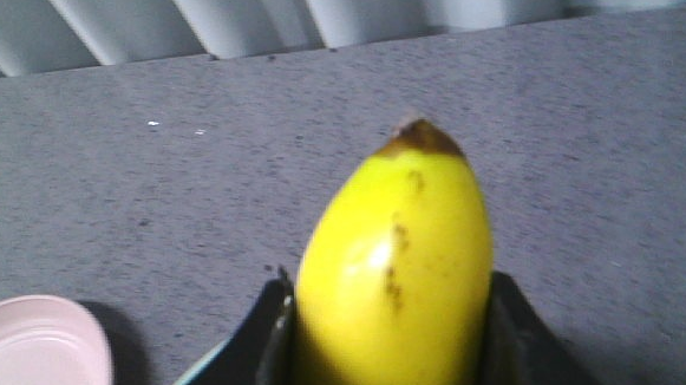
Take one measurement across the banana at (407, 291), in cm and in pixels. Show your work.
Actual span ≈ 3.2 cm
Edge pixels: (296, 282), (487, 298)
Span in pixels = sqrt((487 - 296)^2 + (298 - 282)^2) = 192 px
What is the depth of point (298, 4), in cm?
53.1
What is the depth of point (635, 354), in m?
0.294
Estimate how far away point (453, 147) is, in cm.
10.6
